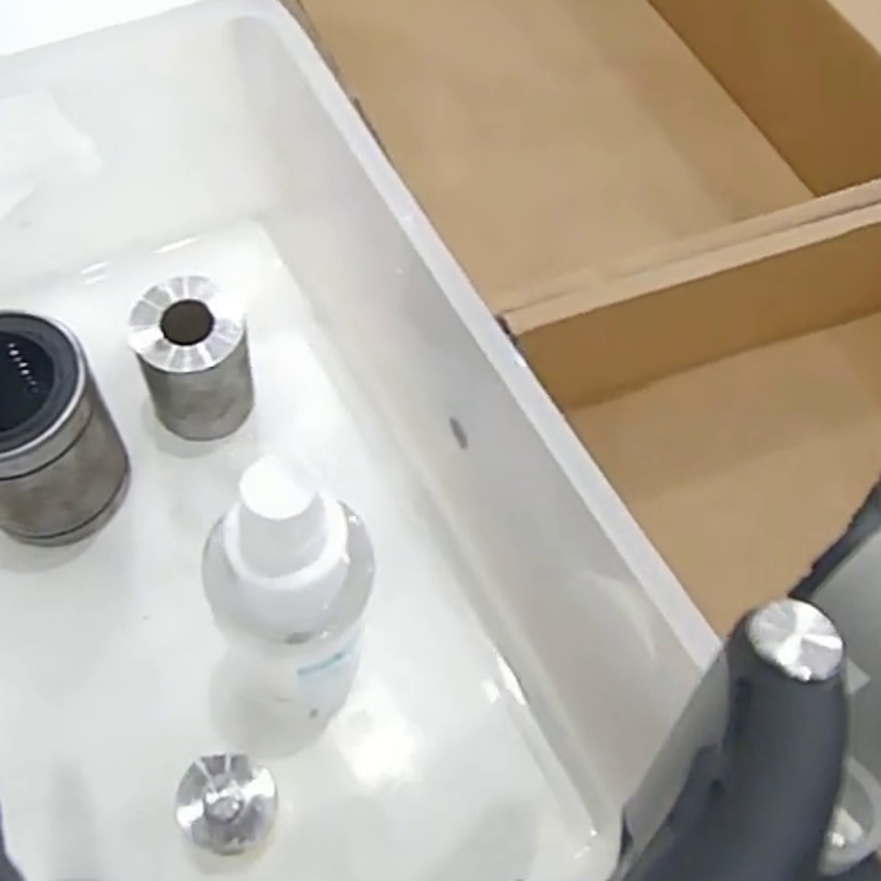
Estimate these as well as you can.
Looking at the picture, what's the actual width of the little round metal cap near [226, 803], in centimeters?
about 2.5 cm

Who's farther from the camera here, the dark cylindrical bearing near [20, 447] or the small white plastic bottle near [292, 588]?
the dark cylindrical bearing

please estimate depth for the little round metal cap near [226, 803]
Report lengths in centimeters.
about 20.9 cm

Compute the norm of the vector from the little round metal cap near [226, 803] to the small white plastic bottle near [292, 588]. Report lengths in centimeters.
about 7.6 cm

